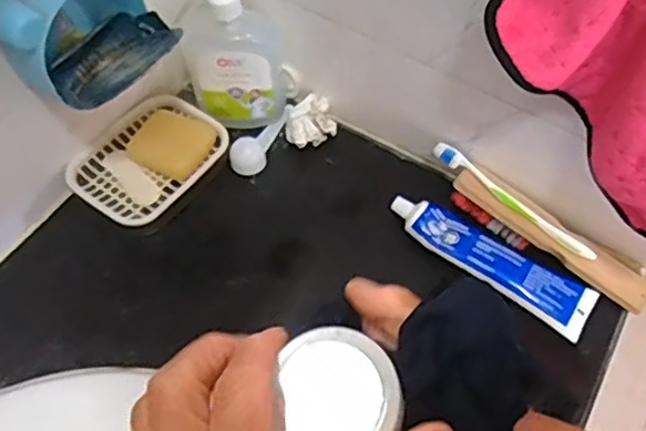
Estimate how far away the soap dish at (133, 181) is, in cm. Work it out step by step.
Opposite edges: (95, 209), (199, 109)
Physical size across the view ~ 14.1 cm
Size in the image = sqrt((199 - 95)**2 + (209 - 109)**2) = 144 px
Focal length ~ 680 px
Distance = focal length * physical size / size in the image = 680 * 14.1 / 144 = 66.6 cm
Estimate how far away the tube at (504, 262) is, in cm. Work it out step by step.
Opposite edges: (391, 201), (588, 319)
Physical size across the view ~ 21.4 cm
Size in the image = sqrt((588 - 391)**2 + (319 - 201)**2) = 230 px
Distance = focal length * physical size / size in the image = 680 * 21.4 / 230 = 63.3 cm
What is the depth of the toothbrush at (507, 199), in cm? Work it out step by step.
Opposite edges: (435, 146), (596, 257)
Physical size across the view ~ 18.7 cm
Size in the image = sqrt((596 - 435)**2 + (257 - 146)**2) = 196 px
Distance = focal length * physical size / size in the image = 680 * 18.7 / 196 = 64.9 cm
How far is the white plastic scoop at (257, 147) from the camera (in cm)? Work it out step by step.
Opposite edges: (287, 104), (255, 176)
Physical size across the view ~ 8.1 cm
Size in the image = sqrt((287 - 255)**2 + (176 - 104)**2) = 79 px
Distance = focal length * physical size / size in the image = 680 * 8.1 / 79 = 69.7 cm
